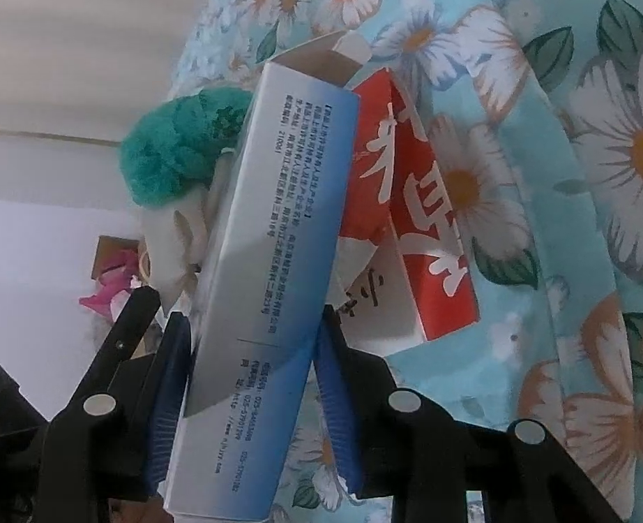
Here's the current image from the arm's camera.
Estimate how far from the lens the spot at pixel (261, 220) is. 11.2 cm
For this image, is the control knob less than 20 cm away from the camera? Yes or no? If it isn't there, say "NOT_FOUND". NOT_FOUND
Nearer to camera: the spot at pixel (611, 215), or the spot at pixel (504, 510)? the spot at pixel (504, 510)
